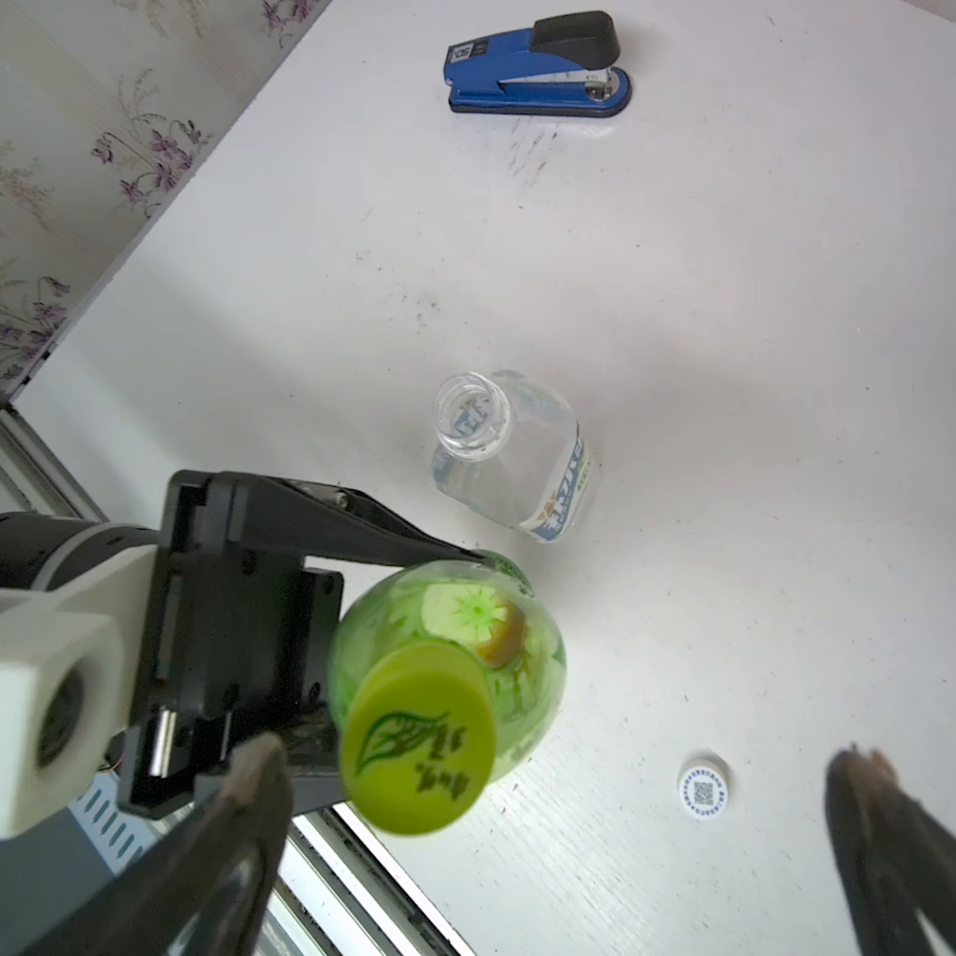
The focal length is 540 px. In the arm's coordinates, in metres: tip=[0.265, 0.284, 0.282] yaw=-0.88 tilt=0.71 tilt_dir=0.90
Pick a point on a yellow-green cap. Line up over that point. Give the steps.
Yellow-green cap: pixel (422, 738)
Where the gripper would land: (624, 654)
Error right in the picture ≈ -0.025 m
Error up in the picture ≈ 0.005 m (as if seen from straight overhead; perspective puts the point's pixel below the landing spot)
Picture right, in the arm's axes = (cos(yaw), sin(yaw)) = (cos(-0.88), sin(-0.88)) = (0.637, -0.771)
Picture up, in the arm's axes = (-sin(yaw), cos(yaw)) = (0.771, 0.637)
Move = error right × picture right + error up × picture up = -0.025 × (0.637, -0.771) + 0.005 × (0.771, 0.637) = (-0.012, 0.022) m
Goal = tip + move = (0.265, 0.284) + (-0.012, 0.022) = (0.253, 0.306) m
Length of the move = √((-0.012)² + 0.022²) = 0.025 m
Lined up before moving (within 0.02 m)? 0.025 ≥ 0.02, so no
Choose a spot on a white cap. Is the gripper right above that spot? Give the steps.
White cap: pixel (703, 774)
Where the gripper would land: (624, 654)
Error right in the picture ≈ 0.048 m
Error up in the picture ≈ -0.067 m
Picture right, in the arm's axes = (cos(yaw), sin(yaw)) = (cos(-0.88), sin(-0.88)) = (0.637, -0.771)
Picture up, in the arm's axes = (-sin(yaw), cos(yaw)) = (0.771, 0.637)
Move = error right × picture right + error up × picture up = 0.048 × (0.637, -0.771) + (-0.067) × (0.771, 0.637) = (-0.021, -0.080) m
Goal = tip + move = (0.265, 0.284) + (-0.021, -0.080) = (0.244, 0.204) m
Length of the move = √((-0.021)² + (-0.080)²) = 0.083 m
Lined up (within 0.02 m)? 0.083 ≥ 0.02, so no
